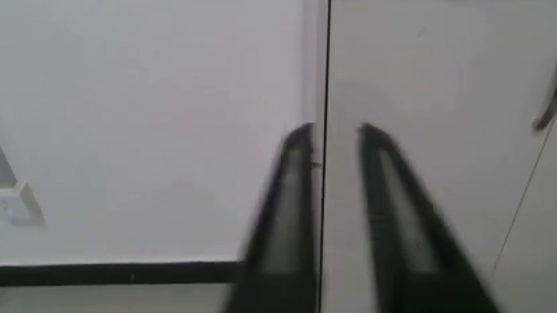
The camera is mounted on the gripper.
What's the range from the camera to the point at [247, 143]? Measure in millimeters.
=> 725
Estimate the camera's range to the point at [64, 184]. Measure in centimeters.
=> 77.3
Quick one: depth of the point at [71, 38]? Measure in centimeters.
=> 62.7
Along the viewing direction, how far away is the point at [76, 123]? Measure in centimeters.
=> 70.3
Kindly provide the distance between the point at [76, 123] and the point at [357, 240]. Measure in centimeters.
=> 47.3
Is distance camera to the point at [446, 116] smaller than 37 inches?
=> yes
